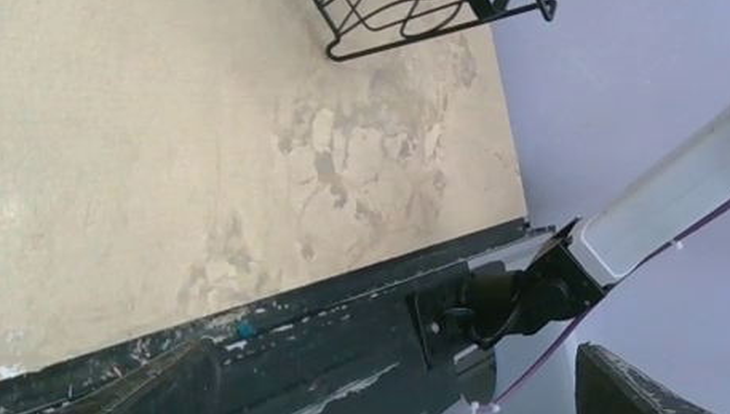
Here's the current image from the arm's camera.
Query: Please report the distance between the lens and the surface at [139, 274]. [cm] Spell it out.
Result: Forty centimetres.
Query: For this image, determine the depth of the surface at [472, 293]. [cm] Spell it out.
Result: Sixty-six centimetres.
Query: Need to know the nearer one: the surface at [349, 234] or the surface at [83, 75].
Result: The surface at [83, 75].
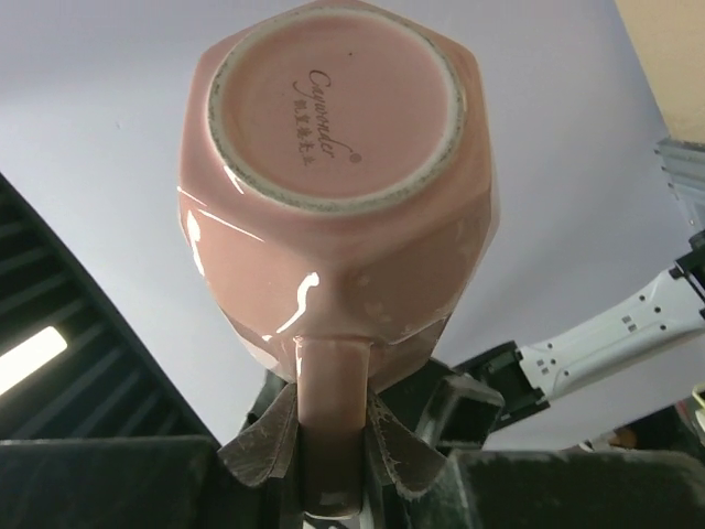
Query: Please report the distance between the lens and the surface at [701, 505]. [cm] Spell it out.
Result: Three centimetres.
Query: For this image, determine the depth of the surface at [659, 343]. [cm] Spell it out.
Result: Fifty centimetres.
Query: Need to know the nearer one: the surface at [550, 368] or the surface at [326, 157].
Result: The surface at [326, 157].
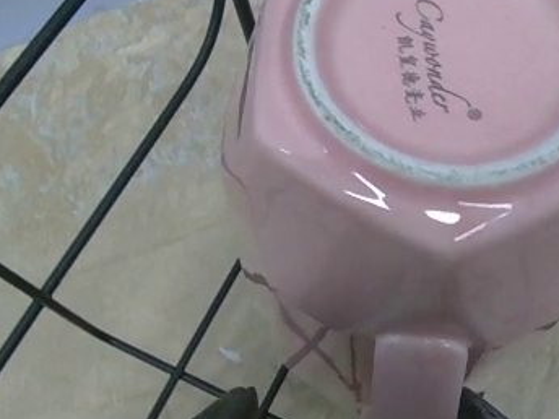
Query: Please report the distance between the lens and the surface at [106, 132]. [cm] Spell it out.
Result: Twenty-six centimetres.
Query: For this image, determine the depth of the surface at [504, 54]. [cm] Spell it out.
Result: Ten centimetres.
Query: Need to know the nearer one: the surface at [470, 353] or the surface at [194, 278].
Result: The surface at [470, 353].
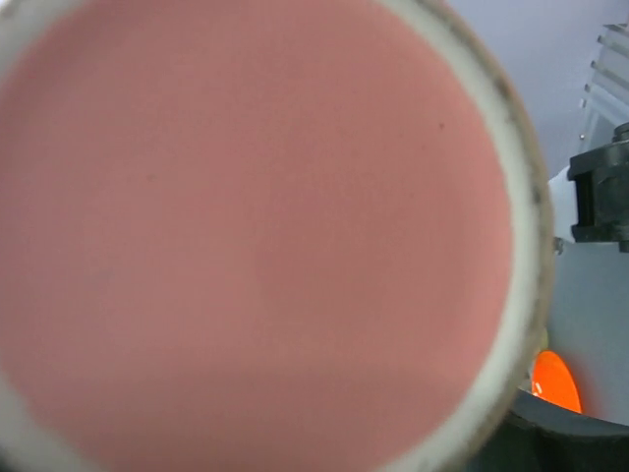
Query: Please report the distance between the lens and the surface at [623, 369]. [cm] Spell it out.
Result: Forty-nine centimetres.
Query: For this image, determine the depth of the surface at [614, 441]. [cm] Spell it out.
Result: Four centimetres.
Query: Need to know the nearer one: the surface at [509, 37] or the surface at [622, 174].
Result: The surface at [622, 174].
